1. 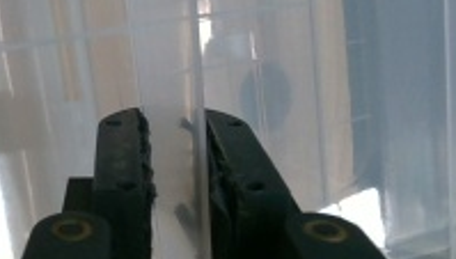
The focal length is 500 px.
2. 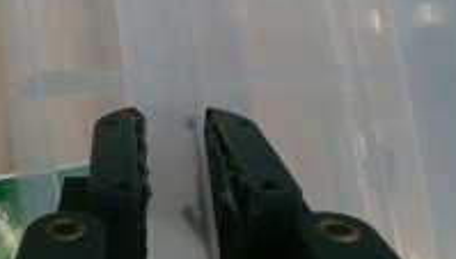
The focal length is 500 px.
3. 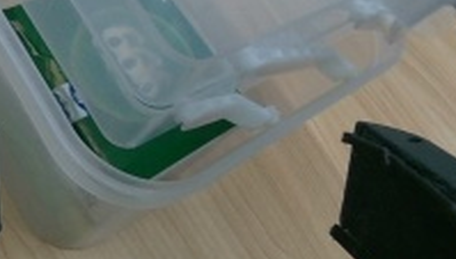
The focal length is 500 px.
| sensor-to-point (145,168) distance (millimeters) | 180 |
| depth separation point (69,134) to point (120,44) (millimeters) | 41 |
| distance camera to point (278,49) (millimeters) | 193 |
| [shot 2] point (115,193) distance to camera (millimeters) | 76 |
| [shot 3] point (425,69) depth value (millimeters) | 446 |
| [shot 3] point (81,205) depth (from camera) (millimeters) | 192 |
